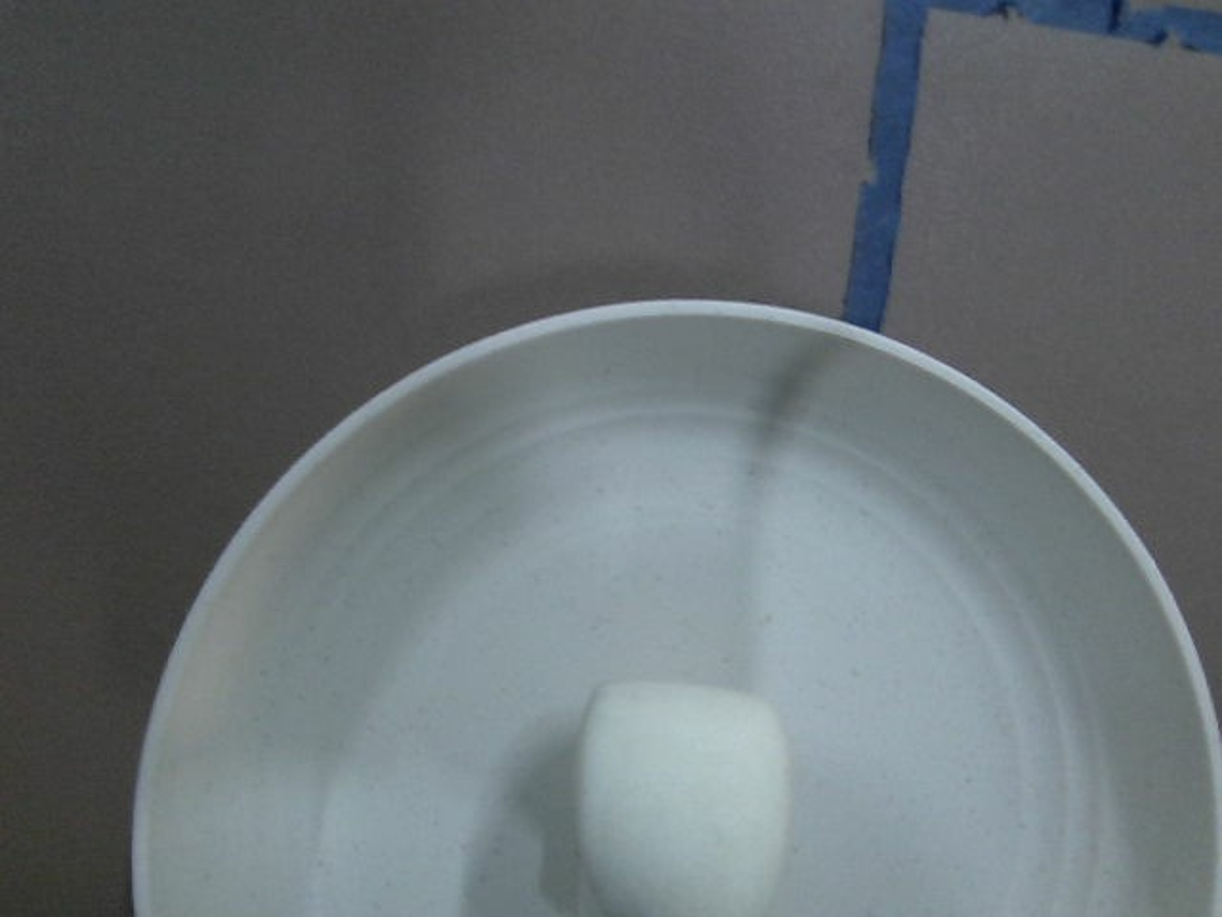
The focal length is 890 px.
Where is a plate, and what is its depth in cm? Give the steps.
Location: (766, 501)
Opposite edges: (193, 609), (1175, 609)
Apparent span = 1175 - 193 = 982 px
Real span ≈ 20.2 cm
Distance from the camera = focal length * real span / apparent span = 890 * 20.2 / 982 = 18.3 cm
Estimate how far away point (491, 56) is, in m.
0.205
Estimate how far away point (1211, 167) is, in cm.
20.9
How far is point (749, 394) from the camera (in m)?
0.194
